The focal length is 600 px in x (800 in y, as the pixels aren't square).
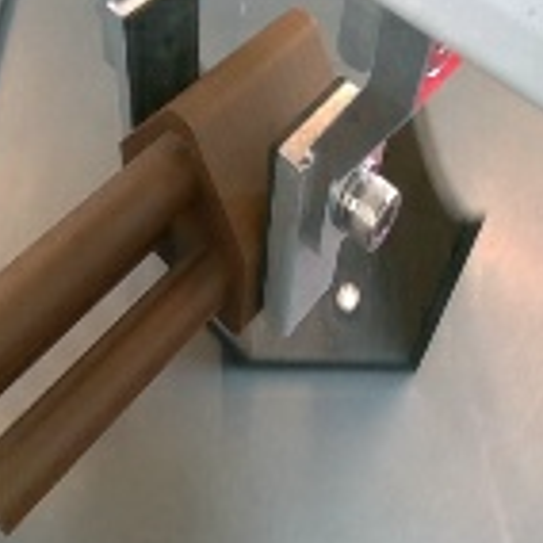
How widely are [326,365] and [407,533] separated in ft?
0.21

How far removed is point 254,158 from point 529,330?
0.22 m

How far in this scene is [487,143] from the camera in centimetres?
36.2

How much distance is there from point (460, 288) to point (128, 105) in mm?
211

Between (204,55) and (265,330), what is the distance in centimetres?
16.2

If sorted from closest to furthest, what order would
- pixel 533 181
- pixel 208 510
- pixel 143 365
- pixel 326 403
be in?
pixel 143 365, pixel 208 510, pixel 326 403, pixel 533 181

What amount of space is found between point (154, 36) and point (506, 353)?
0.707 feet

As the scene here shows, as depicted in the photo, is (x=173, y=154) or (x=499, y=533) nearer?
(x=173, y=154)

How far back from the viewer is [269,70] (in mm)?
131

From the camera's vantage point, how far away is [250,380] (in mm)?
264

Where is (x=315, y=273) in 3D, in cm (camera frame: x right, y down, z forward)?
(0.9, 0.0, 12.6)

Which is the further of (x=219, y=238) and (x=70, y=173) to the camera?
(x=70, y=173)

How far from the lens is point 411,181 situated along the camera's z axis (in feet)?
0.90

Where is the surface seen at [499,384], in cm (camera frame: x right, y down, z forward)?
(10.2, 3.9, 28.1)

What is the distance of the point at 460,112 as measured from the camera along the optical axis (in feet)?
1.22

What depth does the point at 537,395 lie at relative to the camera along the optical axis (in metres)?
0.28

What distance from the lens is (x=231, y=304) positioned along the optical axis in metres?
0.13

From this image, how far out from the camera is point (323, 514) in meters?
0.24

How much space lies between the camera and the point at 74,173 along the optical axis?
1.022ft

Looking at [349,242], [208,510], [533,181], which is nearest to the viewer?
[208,510]

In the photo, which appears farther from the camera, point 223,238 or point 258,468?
point 258,468

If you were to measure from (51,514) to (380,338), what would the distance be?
0.503 ft

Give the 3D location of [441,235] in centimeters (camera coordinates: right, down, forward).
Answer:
(6.5, -1.0, 24.1)
